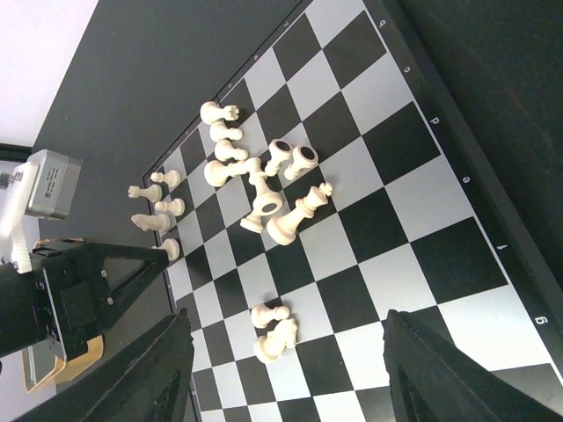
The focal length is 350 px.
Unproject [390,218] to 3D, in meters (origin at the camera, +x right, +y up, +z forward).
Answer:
(0.057, -0.003, 0.176)

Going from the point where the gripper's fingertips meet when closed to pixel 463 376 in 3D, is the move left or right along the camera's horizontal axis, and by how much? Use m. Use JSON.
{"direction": "right", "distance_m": 0.029}

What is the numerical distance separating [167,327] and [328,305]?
135mm

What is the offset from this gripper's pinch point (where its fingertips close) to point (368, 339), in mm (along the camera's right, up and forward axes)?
(46, -35, 88)

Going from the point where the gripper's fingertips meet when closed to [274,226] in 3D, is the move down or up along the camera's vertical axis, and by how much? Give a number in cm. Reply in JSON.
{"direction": "up", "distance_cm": 2.5}

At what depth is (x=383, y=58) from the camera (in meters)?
0.18

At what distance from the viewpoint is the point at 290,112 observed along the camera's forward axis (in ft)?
0.73

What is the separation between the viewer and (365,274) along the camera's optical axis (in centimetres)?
18.5

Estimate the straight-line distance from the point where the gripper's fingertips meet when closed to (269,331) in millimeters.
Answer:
145

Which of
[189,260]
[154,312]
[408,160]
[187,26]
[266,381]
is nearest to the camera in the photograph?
[408,160]

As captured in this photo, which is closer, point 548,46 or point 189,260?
point 548,46

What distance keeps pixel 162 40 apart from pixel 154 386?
15.20 inches

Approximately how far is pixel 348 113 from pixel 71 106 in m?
0.55

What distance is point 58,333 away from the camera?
202 mm

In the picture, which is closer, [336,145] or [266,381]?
[336,145]

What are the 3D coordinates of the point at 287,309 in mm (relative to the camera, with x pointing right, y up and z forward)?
(6, -61, 218)

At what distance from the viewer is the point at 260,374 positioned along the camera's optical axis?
23.7 centimetres

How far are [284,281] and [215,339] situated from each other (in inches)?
3.57

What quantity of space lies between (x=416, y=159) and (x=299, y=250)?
0.09 metres

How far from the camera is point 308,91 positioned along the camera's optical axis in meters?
0.21

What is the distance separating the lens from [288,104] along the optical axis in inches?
8.83

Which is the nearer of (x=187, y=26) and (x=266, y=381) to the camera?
(x=266, y=381)

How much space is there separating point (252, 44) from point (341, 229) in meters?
0.17

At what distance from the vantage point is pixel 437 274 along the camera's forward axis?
0.525ft

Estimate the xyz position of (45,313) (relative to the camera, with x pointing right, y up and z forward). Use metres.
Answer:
(-0.147, -0.064, 0.215)

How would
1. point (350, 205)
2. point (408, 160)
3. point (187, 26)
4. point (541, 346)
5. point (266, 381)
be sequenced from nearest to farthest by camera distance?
point (541, 346), point (408, 160), point (350, 205), point (266, 381), point (187, 26)

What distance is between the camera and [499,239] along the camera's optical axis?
0.14 metres
